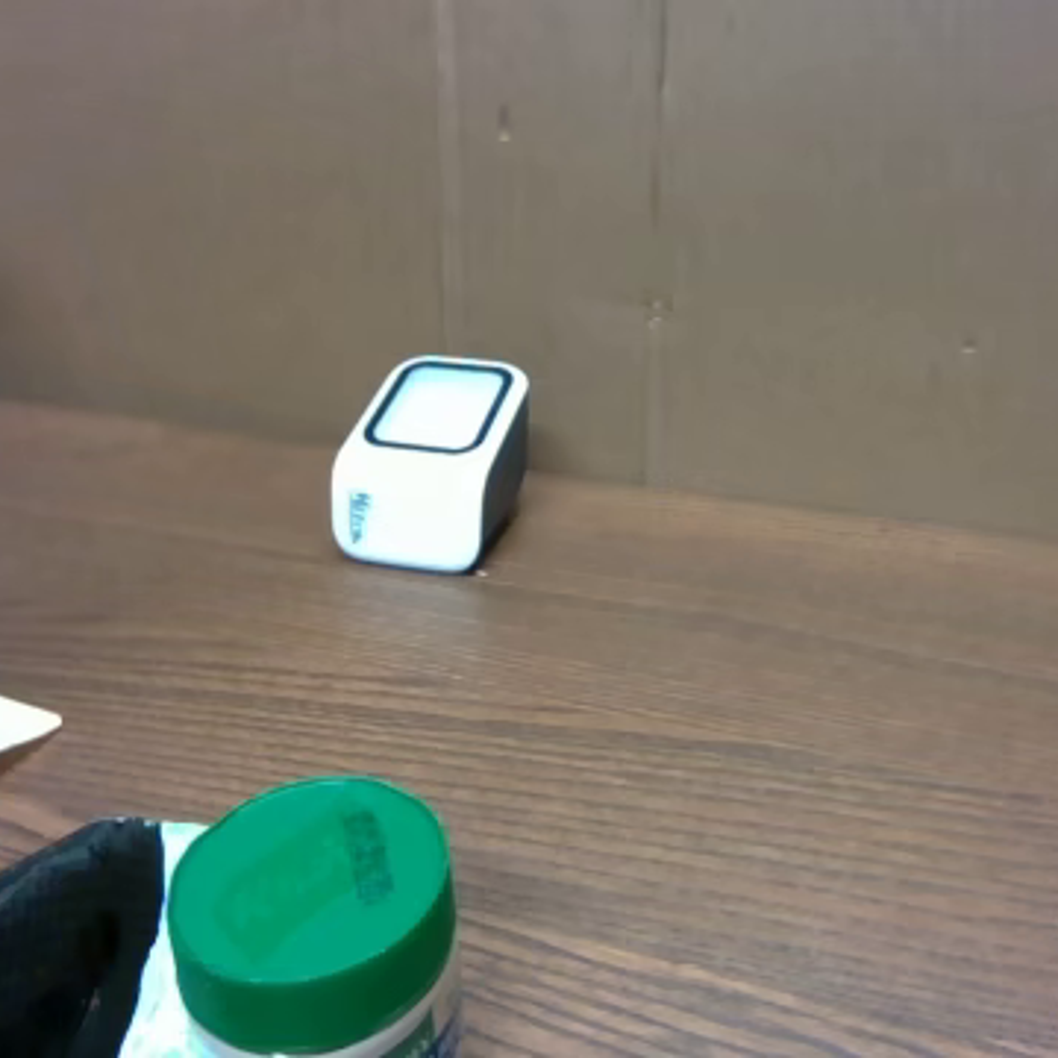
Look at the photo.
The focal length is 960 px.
Operator: If you ran np.fliplr on the photo, which side would the green-lidded round jar appear on, right or left?
(A) left
(B) right
Robot: B
Operator: Which way should the wrist camera pan, left or right, to push the green-lidded round jar out of the image soonest?
(A) right
(B) left
Robot: A
